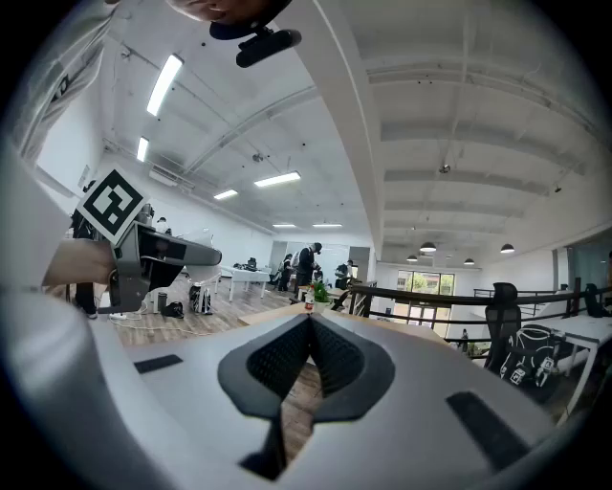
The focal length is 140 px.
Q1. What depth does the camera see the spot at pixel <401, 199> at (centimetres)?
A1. 434.0 cm

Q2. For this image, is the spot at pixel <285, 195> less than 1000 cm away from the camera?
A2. Yes

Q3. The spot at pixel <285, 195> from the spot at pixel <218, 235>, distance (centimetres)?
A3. 343.6 cm

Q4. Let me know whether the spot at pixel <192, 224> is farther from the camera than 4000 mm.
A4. Yes

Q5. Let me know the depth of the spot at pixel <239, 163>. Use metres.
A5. 3.805 m

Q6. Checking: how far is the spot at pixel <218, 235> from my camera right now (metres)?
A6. 5.779 m

